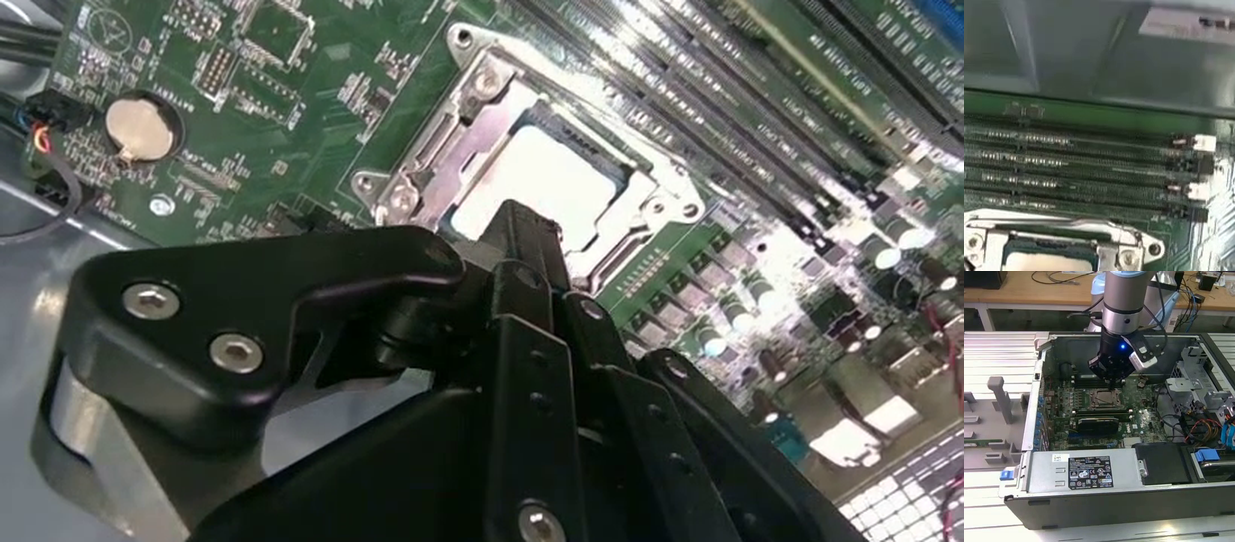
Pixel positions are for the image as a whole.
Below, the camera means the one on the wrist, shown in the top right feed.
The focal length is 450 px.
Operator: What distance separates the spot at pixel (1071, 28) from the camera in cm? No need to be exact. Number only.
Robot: 11
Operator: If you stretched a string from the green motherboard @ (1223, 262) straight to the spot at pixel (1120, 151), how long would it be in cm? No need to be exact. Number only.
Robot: 7
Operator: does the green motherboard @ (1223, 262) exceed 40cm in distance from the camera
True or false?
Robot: False
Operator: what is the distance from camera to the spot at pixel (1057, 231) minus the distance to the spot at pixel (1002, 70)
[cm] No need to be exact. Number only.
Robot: 3
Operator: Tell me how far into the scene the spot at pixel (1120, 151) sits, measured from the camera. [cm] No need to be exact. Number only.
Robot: 21
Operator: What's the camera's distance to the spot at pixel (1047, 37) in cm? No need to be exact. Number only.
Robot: 12
